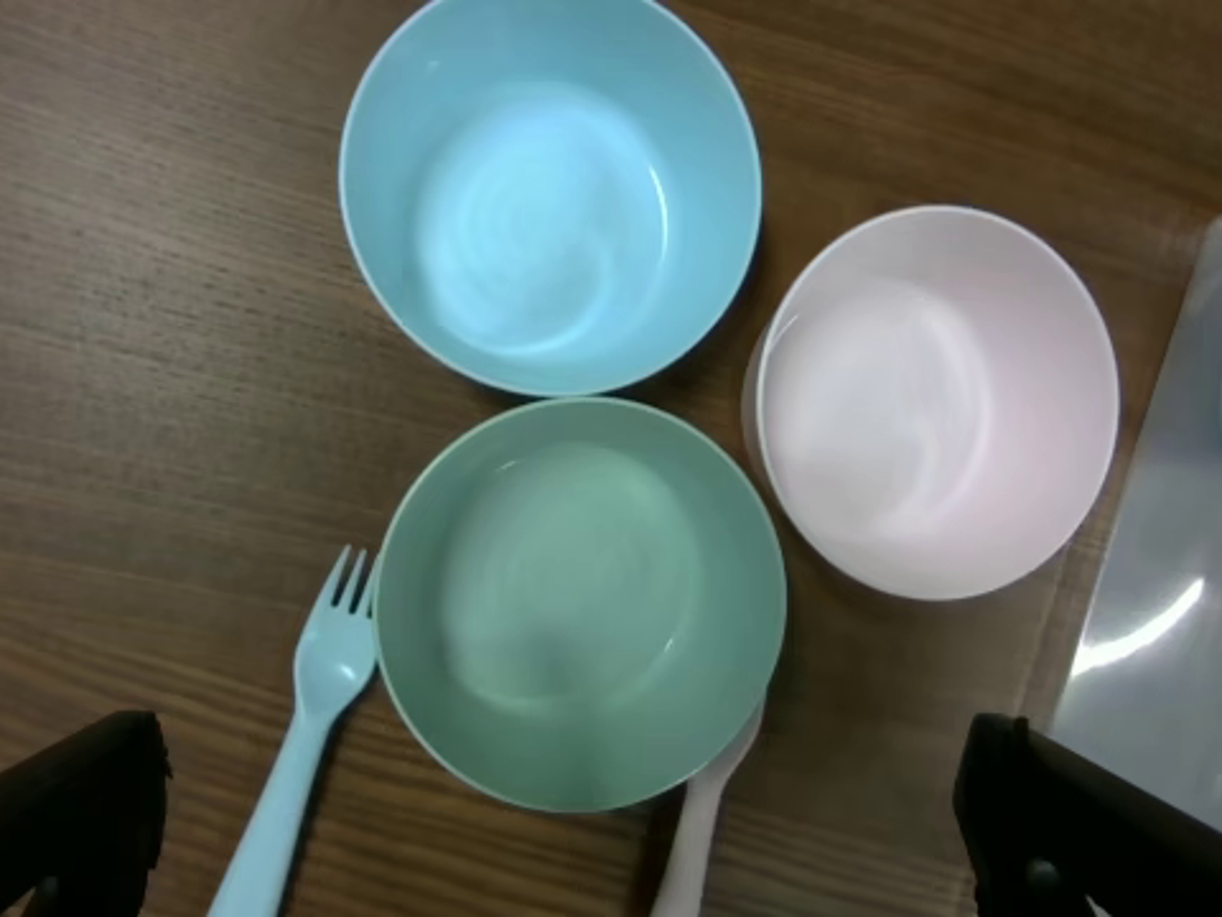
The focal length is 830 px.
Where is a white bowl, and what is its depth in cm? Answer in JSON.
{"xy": [930, 406], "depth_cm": 29.5}
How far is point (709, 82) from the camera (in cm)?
24.0
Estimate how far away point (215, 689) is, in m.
0.266
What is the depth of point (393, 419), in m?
0.272
